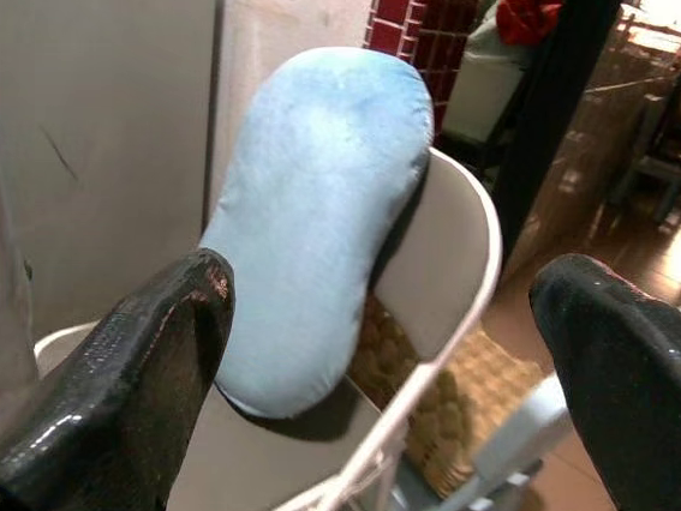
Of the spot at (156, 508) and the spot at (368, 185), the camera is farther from the spot at (368, 185).
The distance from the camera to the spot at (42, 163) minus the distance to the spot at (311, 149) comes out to 5 inches.
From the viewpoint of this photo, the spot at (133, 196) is 34 inches away.
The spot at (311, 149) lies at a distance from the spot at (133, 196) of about 17 inches.
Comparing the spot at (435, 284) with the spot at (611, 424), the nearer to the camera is the spot at (611, 424).
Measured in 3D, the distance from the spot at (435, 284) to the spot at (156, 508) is 19 inches.
